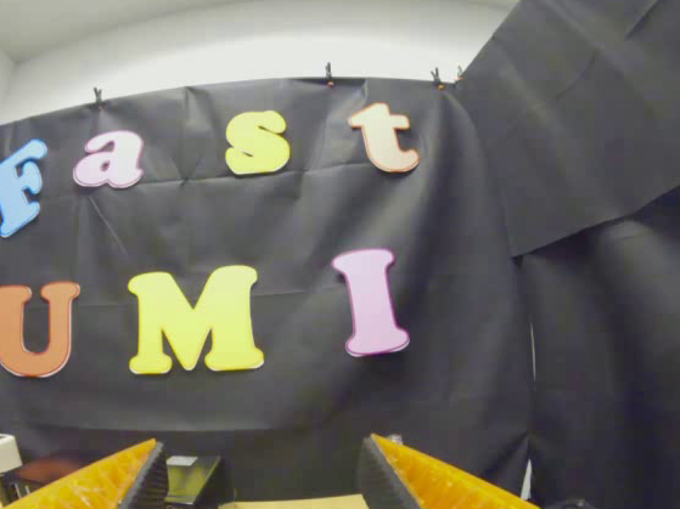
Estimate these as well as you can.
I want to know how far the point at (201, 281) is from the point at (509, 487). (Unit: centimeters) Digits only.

111.6

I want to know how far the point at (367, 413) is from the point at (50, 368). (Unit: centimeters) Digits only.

86.2

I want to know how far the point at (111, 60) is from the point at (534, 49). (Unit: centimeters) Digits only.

161.7

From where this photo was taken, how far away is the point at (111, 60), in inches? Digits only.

51.2

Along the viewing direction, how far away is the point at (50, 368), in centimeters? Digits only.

78.4

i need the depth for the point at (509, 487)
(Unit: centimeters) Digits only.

86.4

